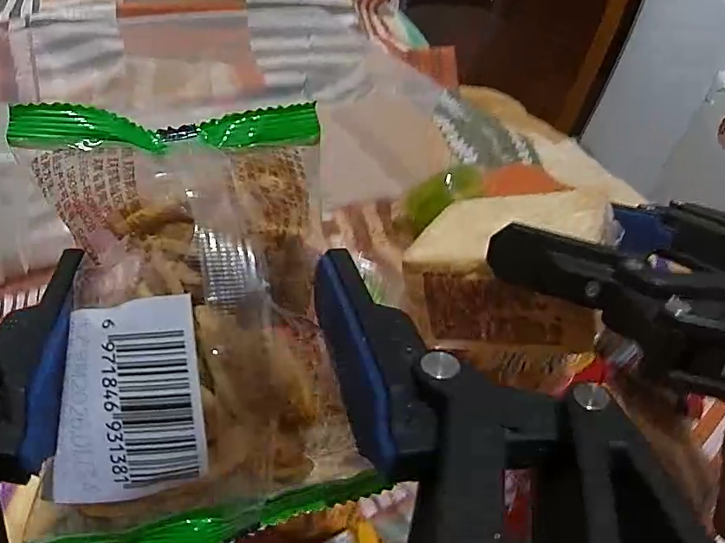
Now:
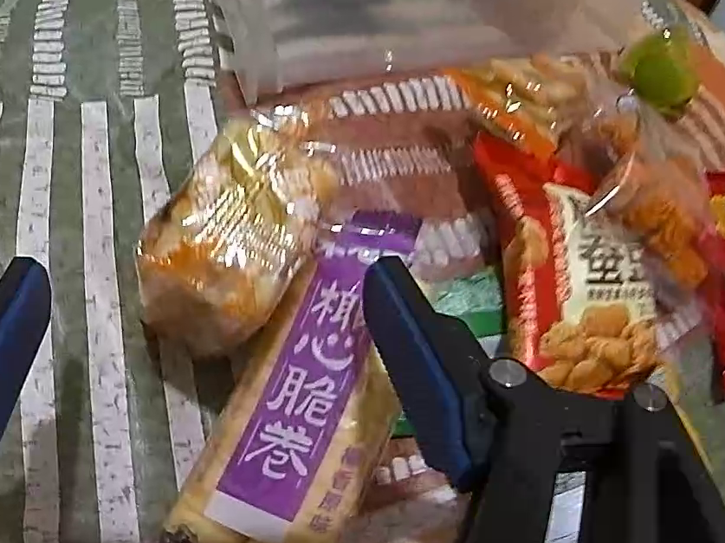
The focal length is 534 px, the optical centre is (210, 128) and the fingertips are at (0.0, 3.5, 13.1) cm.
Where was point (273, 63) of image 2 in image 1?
[21, 247]
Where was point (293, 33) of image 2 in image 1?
[44, 218]
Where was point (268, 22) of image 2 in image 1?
[25, 209]
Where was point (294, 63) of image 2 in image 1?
[43, 244]
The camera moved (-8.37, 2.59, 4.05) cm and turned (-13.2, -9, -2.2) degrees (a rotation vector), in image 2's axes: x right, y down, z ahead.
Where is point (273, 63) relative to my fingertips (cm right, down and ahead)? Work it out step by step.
In image 1: (21, 247)
Lens distortion: too large to triangulate
Estimated depth ≈ 22.2 cm
Right of the camera = (x - centre x) × depth / focal length = (273 - 210) × 22.2 / 534 = 2.6 cm
Down from the camera = (y - centre y) × depth / focal length = (63 - 128) × 22.2 / 534 = -2.7 cm
Offset = (right, down, depth) - fingertips = (2.6, -2.7, 22.2) - (0.0, 3.5, 13.1) = (2.6, -6.2, 9.1) cm
If I closed now, would that point be between the fingertips? no
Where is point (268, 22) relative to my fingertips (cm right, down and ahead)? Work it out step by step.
In image 1: (25, 209)
Lens distortion: too large to triangulate
Estimated depth ≈ 20.6 cm
Right of the camera = (x - centre x) × depth / focal length = (268 - 210) × 20.6 / 534 = 2.2 cm
Down from the camera = (y - centre y) × depth / focal length = (22 - 128) × 20.6 / 534 = -4.1 cm
Offset = (right, down, depth) - fingertips = (2.2, -4.1, 20.6) - (0.0, 3.5, 13.1) = (2.2, -7.6, 7.5) cm
If I closed now, would that point be between the fingertips? no
